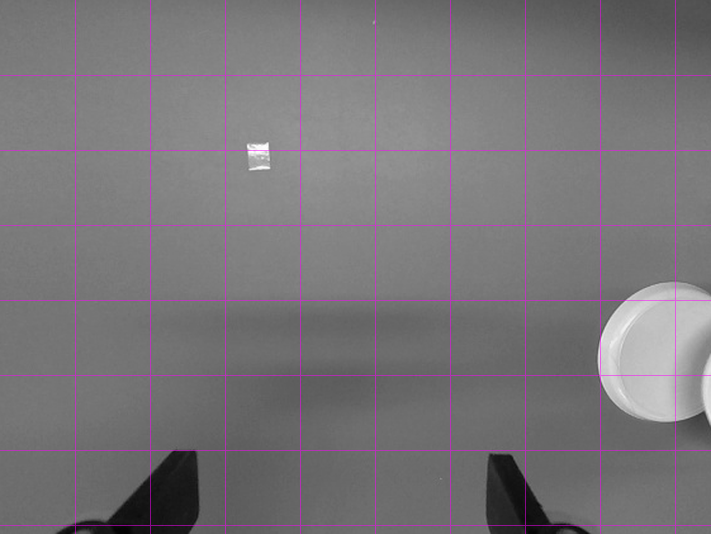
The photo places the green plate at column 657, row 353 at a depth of 0.570 meters.
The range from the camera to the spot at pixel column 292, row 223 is 0.564 meters.
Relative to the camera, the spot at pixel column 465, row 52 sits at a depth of 0.548 meters.
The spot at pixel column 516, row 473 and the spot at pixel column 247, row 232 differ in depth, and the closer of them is the spot at pixel column 516, row 473.
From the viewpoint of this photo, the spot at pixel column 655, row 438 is 0.605 meters away.
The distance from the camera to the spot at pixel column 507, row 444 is 0.600 meters.
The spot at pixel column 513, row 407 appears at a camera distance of 0.595 meters.
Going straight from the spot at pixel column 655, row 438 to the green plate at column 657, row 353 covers 0.123 meters.
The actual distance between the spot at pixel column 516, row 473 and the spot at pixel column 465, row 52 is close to 0.518 meters.
